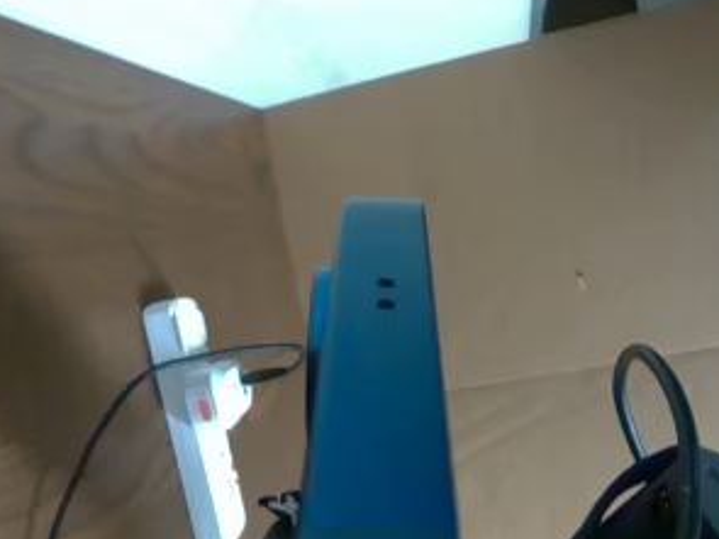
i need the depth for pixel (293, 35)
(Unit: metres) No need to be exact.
0.72 m or so.
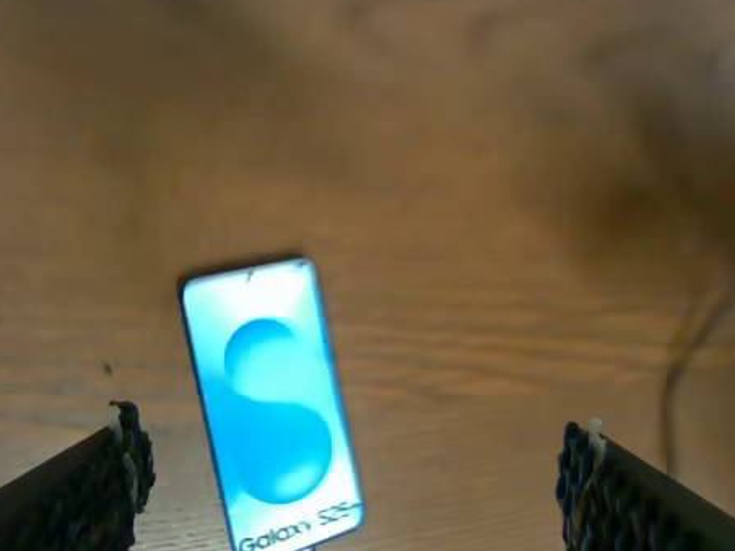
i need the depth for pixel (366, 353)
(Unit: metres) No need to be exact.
0.32 m or so.
